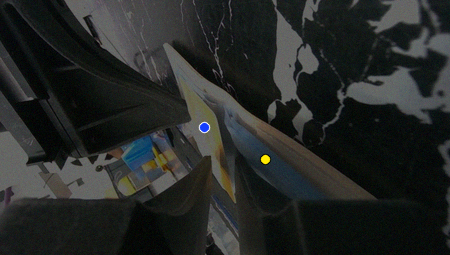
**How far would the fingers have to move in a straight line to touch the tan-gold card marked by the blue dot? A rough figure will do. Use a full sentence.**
The tan-gold card marked by the blue dot lies roughly 1 inch from the fingertips.

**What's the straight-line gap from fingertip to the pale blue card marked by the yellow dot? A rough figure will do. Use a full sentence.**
Distance from the claw tips to the pale blue card marked by the yellow dot is estimated at 2 inches.

